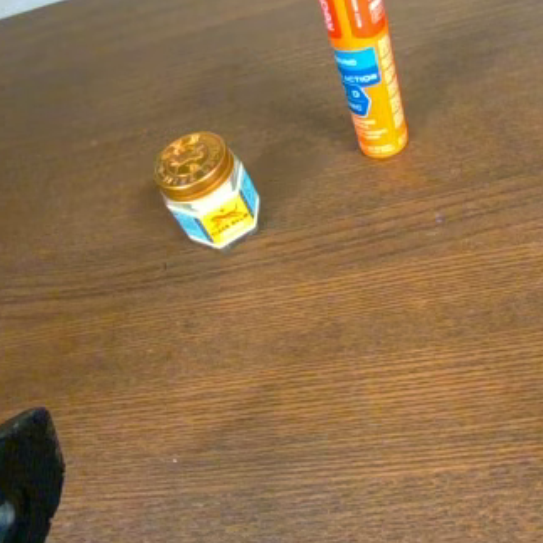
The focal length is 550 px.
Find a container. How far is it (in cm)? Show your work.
Pixel: (202, 177)
Edges: (178, 140), (238, 241)
Span in pixels = √((238 - 178)² + (241 - 140)²) = 117 px
Physical span ≈ 6.0 cm
Distance from the camera = focal length · physical span / span in pixels = 550 · 6.0 / 117 = 28.2 cm
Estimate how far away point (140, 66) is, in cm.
44.6
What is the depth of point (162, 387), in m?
0.25
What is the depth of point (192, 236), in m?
0.29
